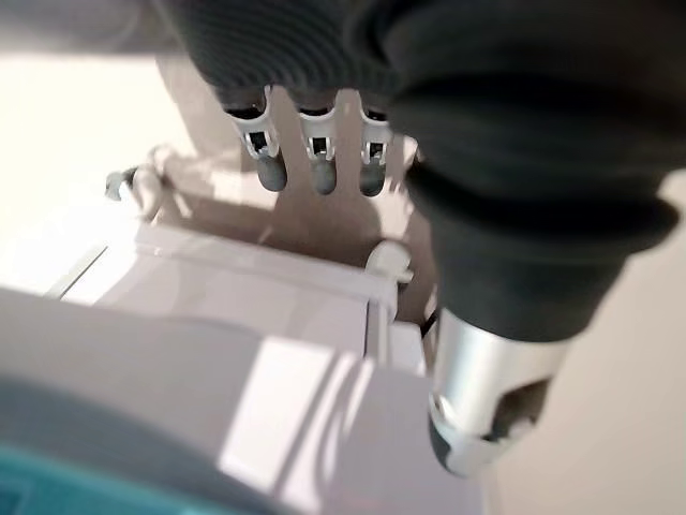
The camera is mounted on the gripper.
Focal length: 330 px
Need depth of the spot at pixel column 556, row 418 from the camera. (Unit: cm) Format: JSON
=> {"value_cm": 46.1}
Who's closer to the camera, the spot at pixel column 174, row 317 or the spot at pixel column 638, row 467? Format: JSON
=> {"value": "spot at pixel column 638, row 467"}
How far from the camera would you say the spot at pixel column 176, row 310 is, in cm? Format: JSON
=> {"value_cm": 51.5}
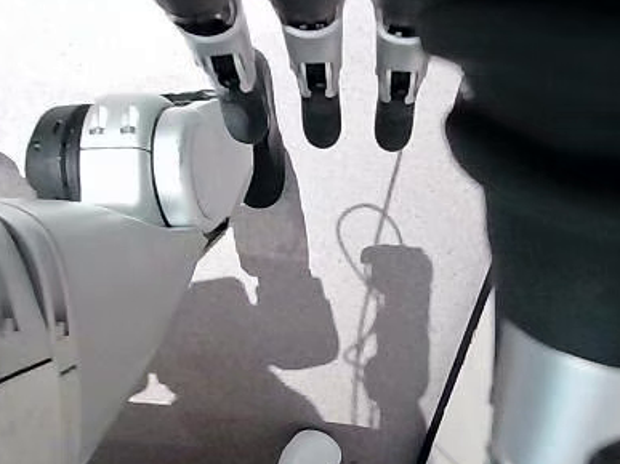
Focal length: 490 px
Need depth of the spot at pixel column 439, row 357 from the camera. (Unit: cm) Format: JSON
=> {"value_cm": 73.2}
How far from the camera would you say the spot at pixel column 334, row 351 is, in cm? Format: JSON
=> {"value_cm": 73.4}
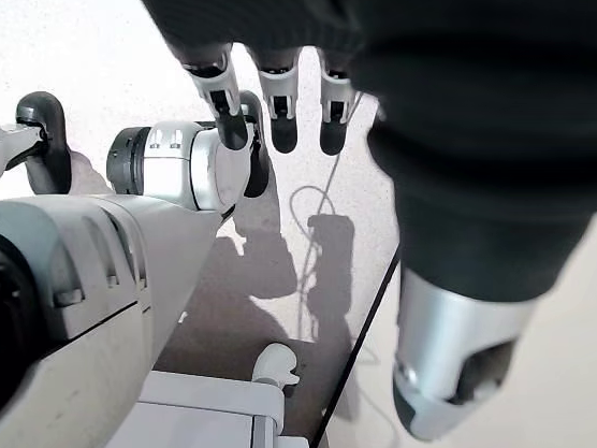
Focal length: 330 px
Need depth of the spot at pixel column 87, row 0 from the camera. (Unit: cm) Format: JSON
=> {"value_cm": 58.8}
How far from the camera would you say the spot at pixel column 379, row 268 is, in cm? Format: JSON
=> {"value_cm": 74.7}
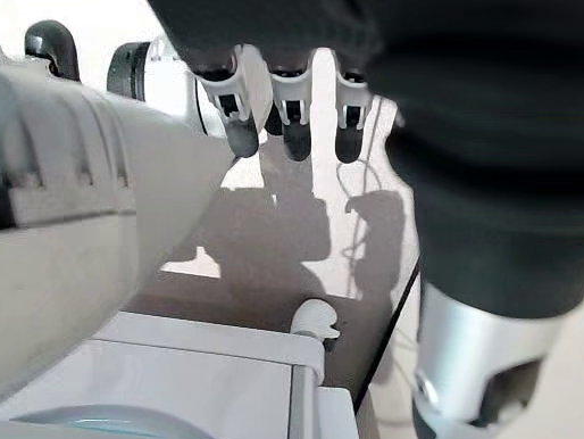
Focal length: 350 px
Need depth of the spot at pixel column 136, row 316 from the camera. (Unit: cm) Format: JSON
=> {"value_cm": 70.2}
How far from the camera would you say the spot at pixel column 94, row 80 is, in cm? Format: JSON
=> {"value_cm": 66.7}
